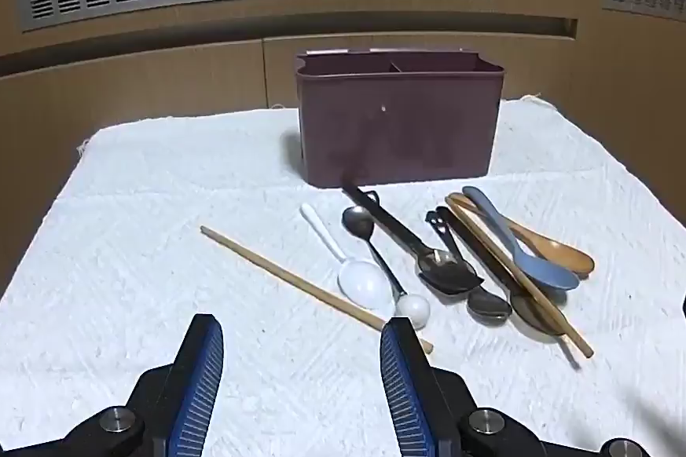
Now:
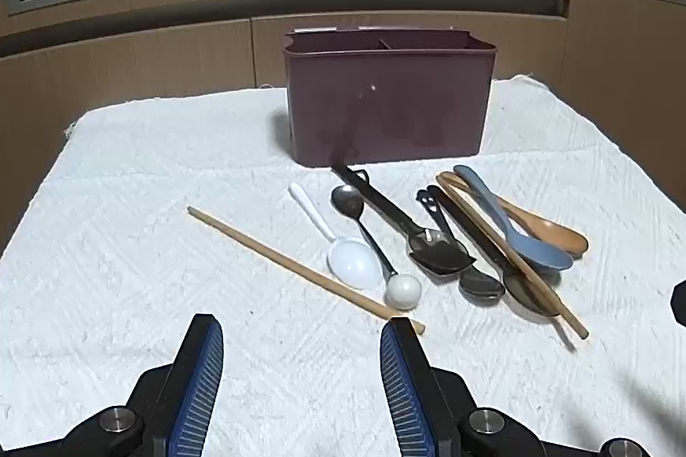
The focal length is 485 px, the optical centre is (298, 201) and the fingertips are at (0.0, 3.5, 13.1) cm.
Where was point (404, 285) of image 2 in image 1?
[413, 305]
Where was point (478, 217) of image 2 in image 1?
[486, 238]
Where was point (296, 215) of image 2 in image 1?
[307, 235]
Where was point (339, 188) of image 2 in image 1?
[349, 209]
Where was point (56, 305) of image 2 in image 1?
[70, 320]
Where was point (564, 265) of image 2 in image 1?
[570, 285]
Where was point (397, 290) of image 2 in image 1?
[406, 309]
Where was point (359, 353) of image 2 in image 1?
[368, 372]
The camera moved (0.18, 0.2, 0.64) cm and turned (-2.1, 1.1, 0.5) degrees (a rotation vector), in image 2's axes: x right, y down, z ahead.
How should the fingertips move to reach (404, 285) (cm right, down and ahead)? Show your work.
Same point in image 1: (413, 305)
Lens distortion: small
Corrected for the turn = (413, 305) rotated by (2.1, -1.1, -0.5) degrees = (403, 285)
Disparity in x = 403 - 404 = -1 px, too small to triangulate
Depth: about 28.6 cm
Right of the camera: about 6.4 cm
Down from the camera: about 5.1 cm
From the fingertips = (right, down, depth) - fingertips = (6.4, 5.1, 28.6) - (0.0, 3.5, 13.1) = (6.4, 1.6, 15.5) cm
Would the fingertips close on that exact spot? no
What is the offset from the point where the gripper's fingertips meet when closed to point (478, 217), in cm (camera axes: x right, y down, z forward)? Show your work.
Same point in image 1: (486, 238)
Lens distortion: small
Corrected for the turn = (486, 238) rotated by (2.1, -1.1, -0.5) degrees = (475, 218)
Disparity in x = 475 - 478 = -3 px, too small to triangulate
Depth: about 34.9 cm
Right of the camera: about 13.6 cm
Down from the camera: about 1.2 cm
From the fingertips = (right, down, depth) - fingertips = (13.6, 1.2, 34.9) - (0.0, 3.5, 13.1) = (13.6, -2.3, 21.8) cm
Would the fingertips close on that exact spot? no
